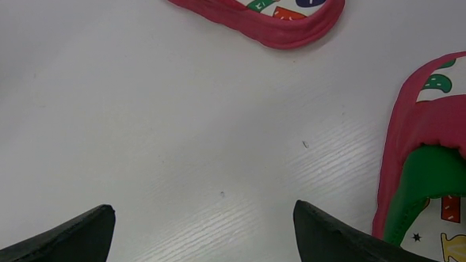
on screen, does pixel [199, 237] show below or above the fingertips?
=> below
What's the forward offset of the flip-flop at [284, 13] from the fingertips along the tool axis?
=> 19.7 cm
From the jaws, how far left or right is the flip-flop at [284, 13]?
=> right by 6.7 cm
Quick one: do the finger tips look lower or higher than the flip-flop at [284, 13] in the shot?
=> lower
